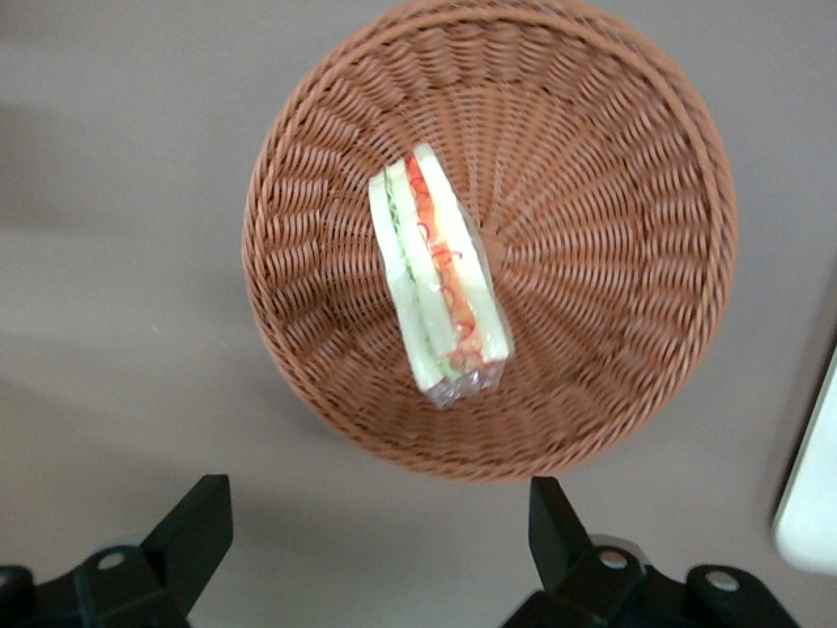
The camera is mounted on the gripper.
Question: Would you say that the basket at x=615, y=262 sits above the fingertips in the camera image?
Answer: yes

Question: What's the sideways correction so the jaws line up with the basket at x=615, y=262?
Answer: 5.6 inches right

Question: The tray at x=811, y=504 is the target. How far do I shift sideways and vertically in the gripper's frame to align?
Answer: 12.2 inches right, 4.8 inches down

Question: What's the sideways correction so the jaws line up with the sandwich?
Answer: 0.8 inches right

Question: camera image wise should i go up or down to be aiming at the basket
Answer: up

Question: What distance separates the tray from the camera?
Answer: approx. 15.1 inches

